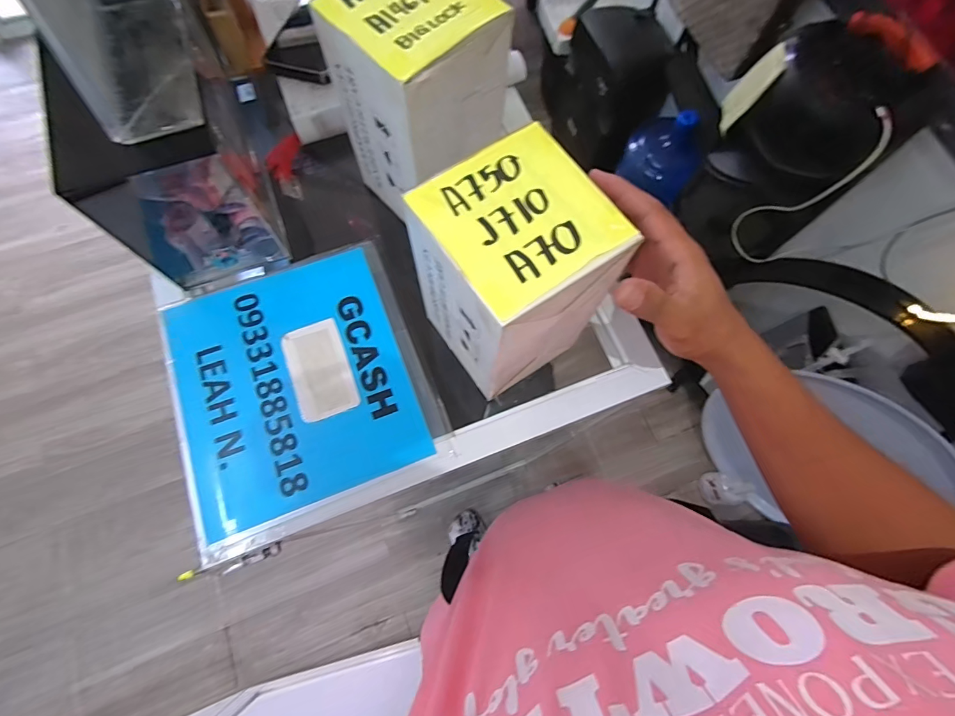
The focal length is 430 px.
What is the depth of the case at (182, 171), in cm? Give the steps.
Endpoints: (38, 38), (288, 260)
Physical size: about 27.7 cm
Size in the image = sqrt((288 - 38)^2 + (260 - 38)^2) = 334 px
Depth = focal length * physical size / size in the image = 430 * 27.7 / 334 = 35.7 cm
